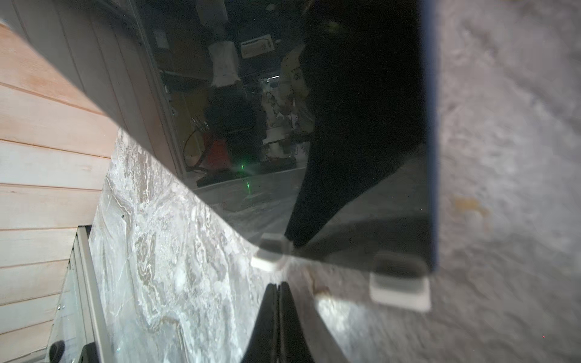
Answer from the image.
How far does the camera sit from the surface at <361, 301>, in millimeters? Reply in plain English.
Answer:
The distance from the camera to the surface at <361, 301> is 79 mm.
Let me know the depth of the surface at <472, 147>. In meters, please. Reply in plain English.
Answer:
The range from the camera to the surface at <472, 147> is 0.065 m.
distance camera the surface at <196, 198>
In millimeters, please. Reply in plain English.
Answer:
The distance from the camera to the surface at <196, 198> is 157 mm.
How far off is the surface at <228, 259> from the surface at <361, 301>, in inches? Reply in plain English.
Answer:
The Euclidean distance from the surface at <361, 301> to the surface at <228, 259> measures 3.1 in.
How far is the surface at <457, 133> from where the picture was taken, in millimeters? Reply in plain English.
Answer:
The surface at <457, 133> is at a depth of 67 mm.
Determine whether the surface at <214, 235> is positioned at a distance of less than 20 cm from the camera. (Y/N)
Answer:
Y
